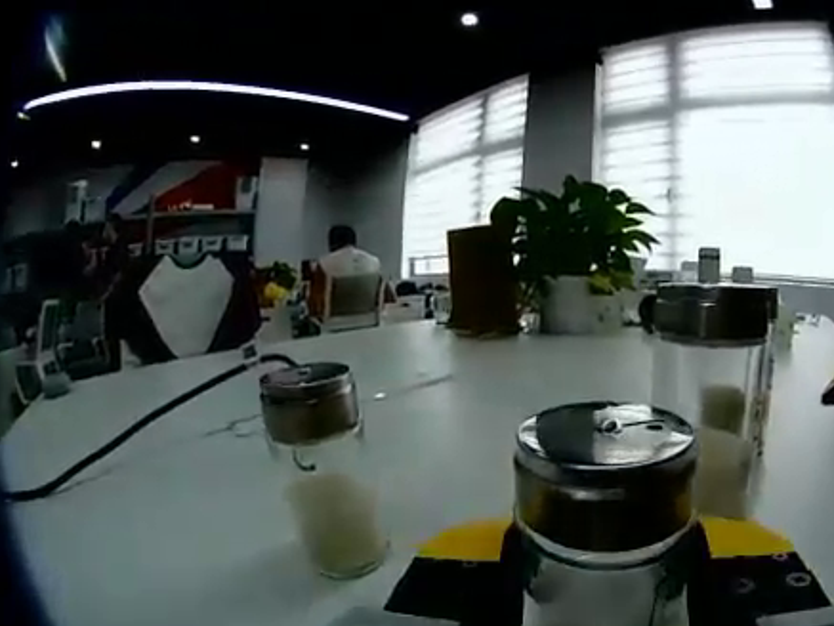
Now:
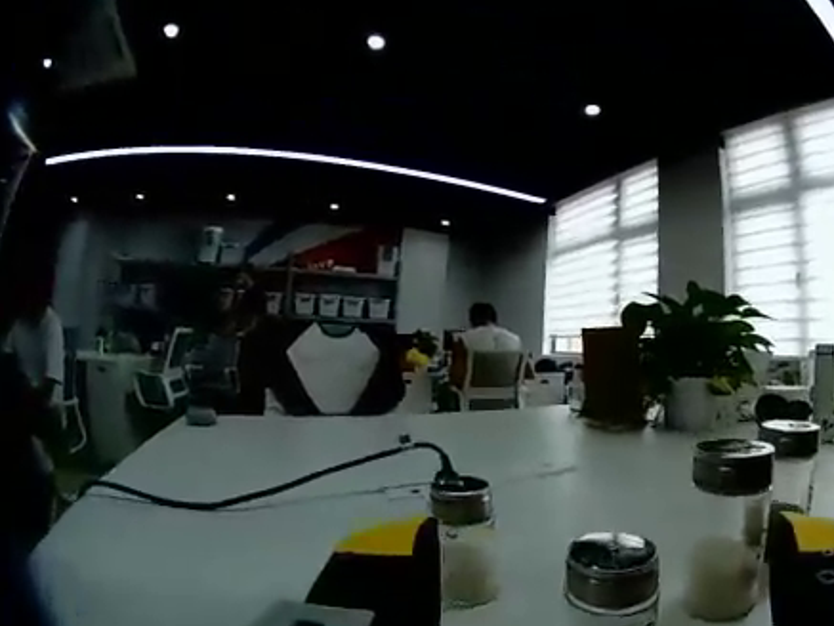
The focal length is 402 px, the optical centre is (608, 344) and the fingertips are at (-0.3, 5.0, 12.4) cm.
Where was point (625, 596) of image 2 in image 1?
[648, 520]
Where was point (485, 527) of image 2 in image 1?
[351, 440]
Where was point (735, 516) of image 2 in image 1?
[728, 376]
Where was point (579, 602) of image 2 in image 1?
[547, 542]
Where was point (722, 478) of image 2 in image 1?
[704, 318]
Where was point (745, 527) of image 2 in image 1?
[743, 394]
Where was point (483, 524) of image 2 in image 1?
[346, 434]
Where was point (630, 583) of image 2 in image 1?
[659, 491]
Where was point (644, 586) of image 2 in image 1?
[676, 499]
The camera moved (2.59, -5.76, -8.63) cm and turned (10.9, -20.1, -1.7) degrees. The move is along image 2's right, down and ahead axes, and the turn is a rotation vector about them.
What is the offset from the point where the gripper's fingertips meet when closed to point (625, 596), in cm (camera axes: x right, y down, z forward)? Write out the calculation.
Same point in image 1: (648, 520)
Lens distortion: noticeable, but triangulation still works here
Without the rotation = (648, 520) rotated by (-10.9, 20.1, 1.7) degrees = (809, 652)
Shift in x = 809 - 625 = 184 px
Pixels from centre = 809 - 608 = 201 px
Depth = (focal length * move right - pixels from centre * move ahead) / shift = (402 * 2.59 - 201 * (-8.63)) / 184 = (1041.18 - (-1734.63)) / 184 = 2775.81 / 184 = 15.1 cm
Right of the camera ≈ 0.7 cm
Down from the camera ≈ 11.0 cm
From the fingertips = (right, down, depth) - fingertips = (0.7, 11.0, 15.1) - (-0.3, 5.0, 12.4) = (1.0, 6.0, 2.7) cm
Between the fingers? no
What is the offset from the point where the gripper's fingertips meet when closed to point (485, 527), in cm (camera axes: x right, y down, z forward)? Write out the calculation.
Same point in image 1: (351, 440)
Lens distortion: too large to triangulate
Estimated depth ≈ 23.6 cm
Right of the camera ≈ -8.1 cm
Down from the camera ≈ 12.1 cm
From the fingertips = (right, down, depth) - fingertips = (-8.1, 12.1, 23.6) - (-0.3, 5.0, 12.4) = (-7.8, 7.1, 11.2) cm
Between the fingers? no
